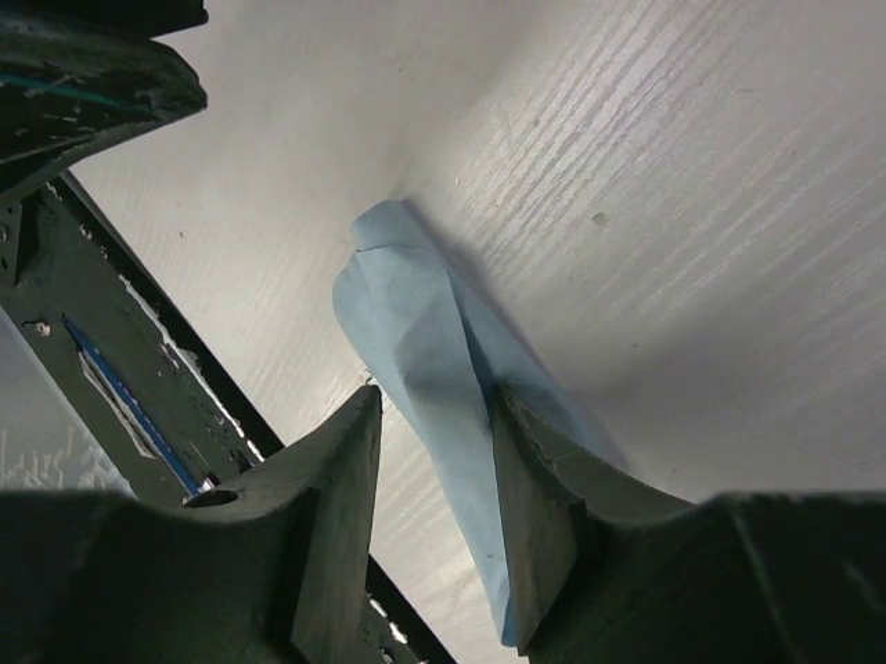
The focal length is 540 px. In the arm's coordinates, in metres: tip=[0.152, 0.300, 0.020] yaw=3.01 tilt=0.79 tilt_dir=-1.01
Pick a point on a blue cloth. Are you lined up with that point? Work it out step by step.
Blue cloth: pixel (416, 313)
Spot straight below the gripper: (448, 386)
Error right in the image ~ -0.010 m
Error up in the image ~ 0.021 m
Image right, in the arm's axes = (cos(yaw), sin(yaw)) = (cos(3.01), sin(3.01)) = (-0.991, 0.131)
Image up, in the arm's axes = (-sin(yaw), cos(yaw)) = (-0.131, -0.991)
Move = error right * image right + error up * image up = -0.010 * (-0.991, 0.131) + 0.021 * (-0.131, -0.991) = (0.007, -0.022) m
Goal = tip + move = (0.152, 0.300) + (0.007, -0.022) = (0.159, 0.278) m
Distance to move = sqrt(0.007**2 + (-0.022)**2) = 0.023 m
Lined up (within 0.02 m)? 0.023 >= 0.02, so no
